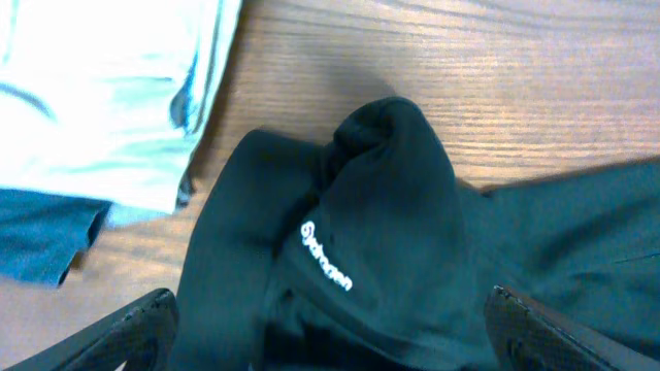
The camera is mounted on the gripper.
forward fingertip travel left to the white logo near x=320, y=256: 105 millimeters
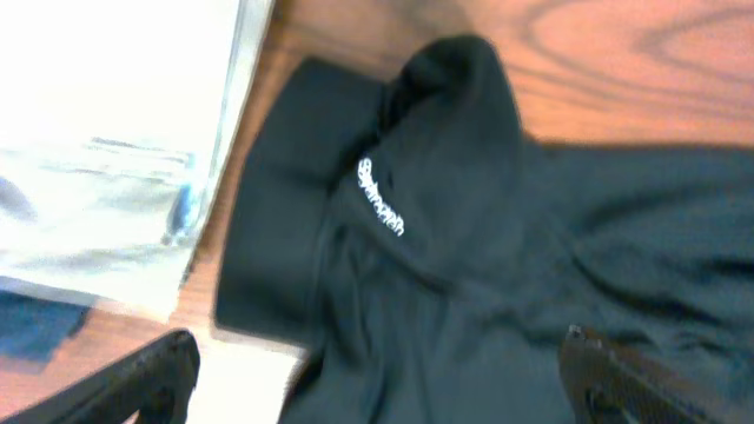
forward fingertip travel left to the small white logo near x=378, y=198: 165 millimeters
